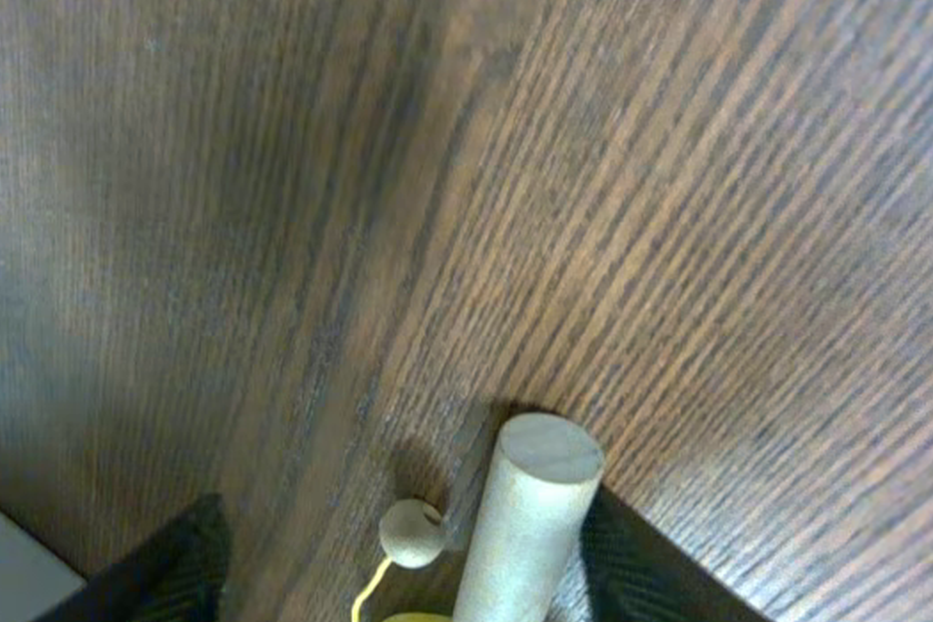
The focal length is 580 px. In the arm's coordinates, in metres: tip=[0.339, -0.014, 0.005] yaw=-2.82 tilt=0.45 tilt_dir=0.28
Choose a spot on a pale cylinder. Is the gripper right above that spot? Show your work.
Pale cylinder: at (544, 475)
Spot straight below the gripper: (430, 464)
Gap right in the image ≈ 0.023 m
Gap up in the image ≈ 0.015 m
Image right, in the arm's axes = (cos(yaw), sin(yaw)) = (cos(-2.82), sin(-2.82)) = (-0.949, -0.316)
Image up, in the arm's axes = (-sin(yaw), cos(yaw)) = (0.316, -0.949)
Move = gap right × image right + gap up × image up = 0.023 × (-0.949, -0.316) + 0.015 × (0.316, -0.949) = (-0.017, -0.022) m
Goal = tip + move = (0.339, -0.014) + (-0.017, -0.022) = (0.322, -0.036) m
Length of the move = √((-0.017)² + (-0.022)²) = 0.028 m
Lined up (within 0.02 m)? 0.028 ≥ 0.02, so no
